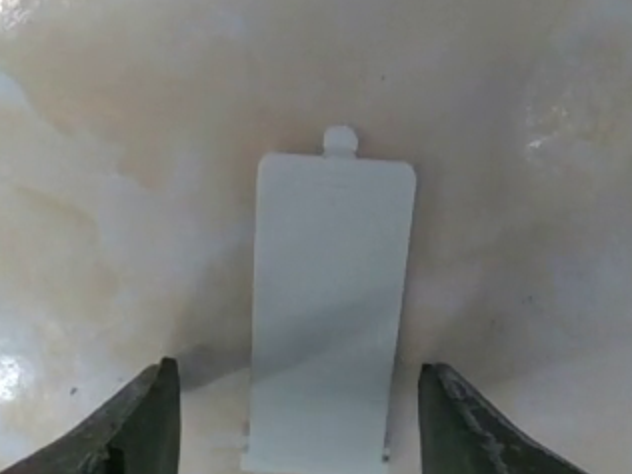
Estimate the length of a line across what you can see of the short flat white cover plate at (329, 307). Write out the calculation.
Real size ≈ 2.5 cm
Edge pixels: (253, 296), (403, 307)
Apparent size = √((403 - 253)² + (307 - 296)²) = 150 px
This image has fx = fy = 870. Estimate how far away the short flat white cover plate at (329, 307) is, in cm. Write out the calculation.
Distance = focal length × real size / apparent size = 870 × 2.5 / 150 = 14.5 cm
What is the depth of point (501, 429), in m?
0.112
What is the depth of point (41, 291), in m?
0.146
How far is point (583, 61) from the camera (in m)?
0.124
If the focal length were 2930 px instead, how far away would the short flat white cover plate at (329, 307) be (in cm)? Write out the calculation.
Distance = focal length × real size / apparent size = 2930 × 2.5 / 150 = 48.8 cm
